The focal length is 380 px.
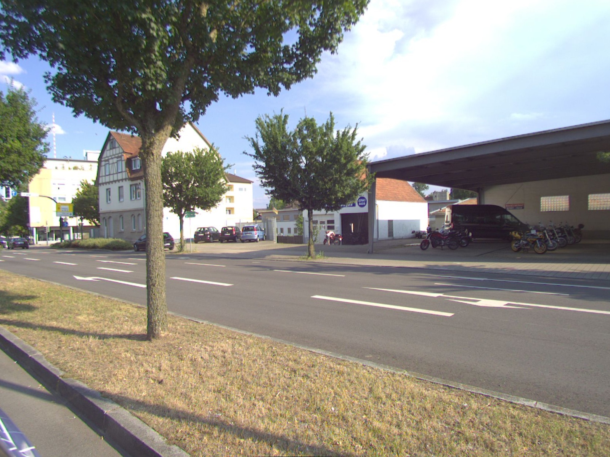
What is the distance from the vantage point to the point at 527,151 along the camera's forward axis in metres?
19.4

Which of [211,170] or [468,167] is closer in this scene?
[468,167]

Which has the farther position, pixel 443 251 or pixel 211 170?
pixel 211 170

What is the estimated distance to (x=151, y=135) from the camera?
4.22 meters

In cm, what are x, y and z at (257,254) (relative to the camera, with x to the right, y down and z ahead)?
(-302, 159, 2402)

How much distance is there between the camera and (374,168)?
67.6ft

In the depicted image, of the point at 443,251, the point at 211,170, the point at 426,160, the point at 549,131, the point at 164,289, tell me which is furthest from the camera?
the point at 211,170

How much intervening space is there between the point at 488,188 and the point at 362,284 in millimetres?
30221

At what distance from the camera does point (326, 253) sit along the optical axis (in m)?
22.5

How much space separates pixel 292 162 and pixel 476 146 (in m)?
8.85

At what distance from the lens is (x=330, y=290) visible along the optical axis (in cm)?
957

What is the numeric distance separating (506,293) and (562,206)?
2878 cm

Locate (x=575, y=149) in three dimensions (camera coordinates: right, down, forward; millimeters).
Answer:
(12819, -3620, 18285)

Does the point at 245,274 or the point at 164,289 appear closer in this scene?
the point at 164,289

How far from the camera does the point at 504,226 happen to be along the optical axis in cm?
2688

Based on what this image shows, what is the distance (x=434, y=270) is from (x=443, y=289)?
4.81 m

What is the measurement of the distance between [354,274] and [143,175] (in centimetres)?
961

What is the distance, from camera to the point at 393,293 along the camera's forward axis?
29.2 feet

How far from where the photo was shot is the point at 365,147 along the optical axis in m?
19.1

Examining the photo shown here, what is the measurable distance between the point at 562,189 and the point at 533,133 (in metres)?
19.8

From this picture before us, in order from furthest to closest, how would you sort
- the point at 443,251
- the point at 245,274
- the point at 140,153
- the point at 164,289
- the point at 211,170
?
the point at 211,170 → the point at 443,251 → the point at 245,274 → the point at 164,289 → the point at 140,153

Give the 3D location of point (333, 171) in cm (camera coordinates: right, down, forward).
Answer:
(132, -259, 1765)

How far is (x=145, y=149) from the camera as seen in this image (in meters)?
4.24
